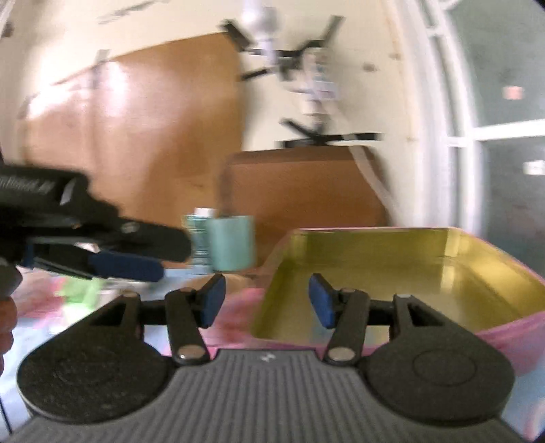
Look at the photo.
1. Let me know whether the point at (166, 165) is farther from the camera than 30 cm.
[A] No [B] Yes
[B] Yes
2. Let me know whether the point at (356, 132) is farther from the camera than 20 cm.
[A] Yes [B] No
[A] Yes
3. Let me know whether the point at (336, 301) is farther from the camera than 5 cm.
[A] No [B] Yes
[B] Yes
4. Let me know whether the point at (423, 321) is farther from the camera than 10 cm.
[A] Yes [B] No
[B] No
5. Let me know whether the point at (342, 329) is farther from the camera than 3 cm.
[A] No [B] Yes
[B] Yes
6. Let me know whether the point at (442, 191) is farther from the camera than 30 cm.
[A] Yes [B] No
[A] Yes
